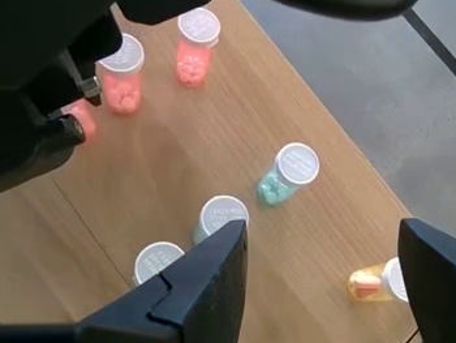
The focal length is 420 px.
1. If the white cap at [198, 24] got shoved away from the pink bottle at [123, 64], would it move to the right from the camera's view?
A) yes B) no
A)
2. If horizontal pixel positions are counted from the image's right edge, is the pink bottle at [123, 64]'s value larger or smaller than the gripper's?
A) larger B) smaller
A)
